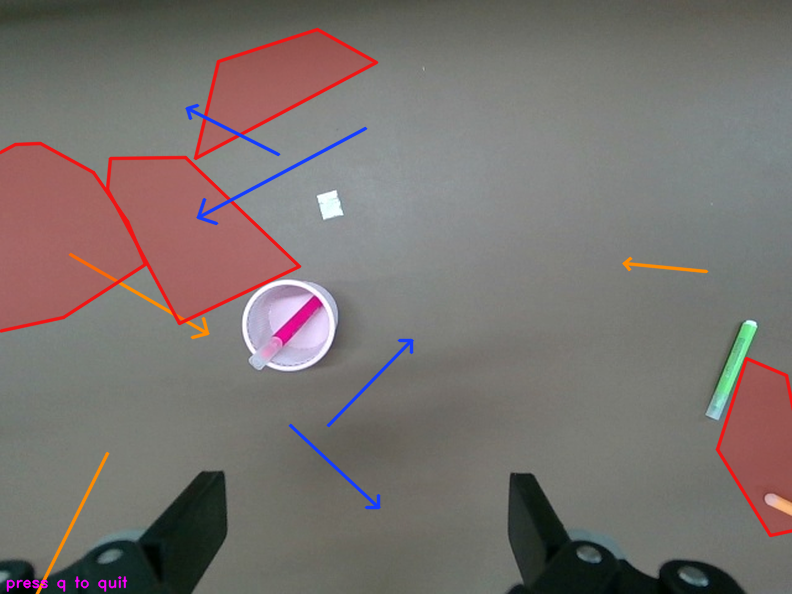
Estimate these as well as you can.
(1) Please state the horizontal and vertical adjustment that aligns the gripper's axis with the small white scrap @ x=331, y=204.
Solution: Left 7.0 cm, then up 14.0 cm
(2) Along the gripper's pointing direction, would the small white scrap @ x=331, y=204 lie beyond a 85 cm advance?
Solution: No
